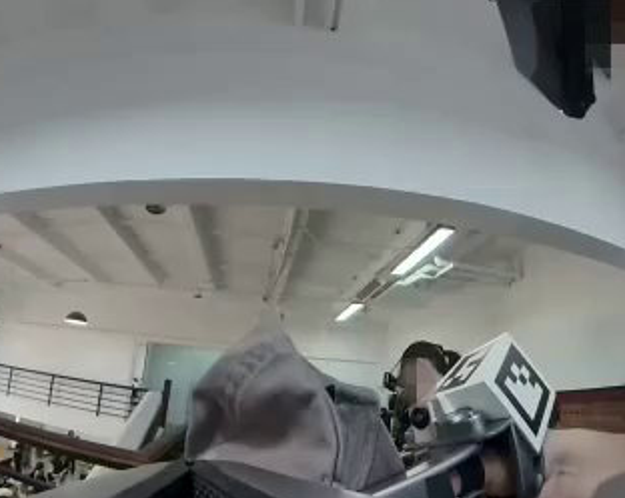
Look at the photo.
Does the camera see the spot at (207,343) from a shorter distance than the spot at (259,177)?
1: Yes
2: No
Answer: 2
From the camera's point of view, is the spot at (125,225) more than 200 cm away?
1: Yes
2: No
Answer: 1
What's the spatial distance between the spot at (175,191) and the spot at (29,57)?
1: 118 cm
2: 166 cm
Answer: 2
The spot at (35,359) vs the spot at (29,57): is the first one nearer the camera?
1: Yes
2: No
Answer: 2
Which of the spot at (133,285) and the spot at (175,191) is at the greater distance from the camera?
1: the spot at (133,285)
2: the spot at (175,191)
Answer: 1
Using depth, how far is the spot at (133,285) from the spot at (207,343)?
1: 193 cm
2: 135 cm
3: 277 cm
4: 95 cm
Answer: 1
